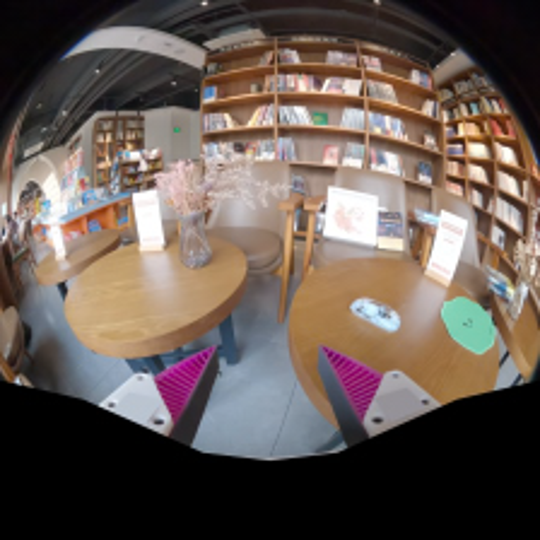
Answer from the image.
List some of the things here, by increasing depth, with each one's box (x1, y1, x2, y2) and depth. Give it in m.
1. glass vase: [178, 212, 212, 268], 0.529 m
2. white sign: [133, 190, 164, 251], 0.641 m
3. book: [376, 212, 405, 251], 0.978 m
4. brown chair: [301, 166, 412, 277], 1.017 m
5. white sign: [323, 186, 378, 246], 1.049 m
6. brown chair: [207, 162, 304, 323], 1.110 m
7. book: [417, 162, 432, 186], 1.530 m
8. book: [342, 142, 364, 169], 1.637 m
9. book: [311, 111, 328, 125], 1.717 m
10. book: [323, 145, 340, 164], 1.894 m

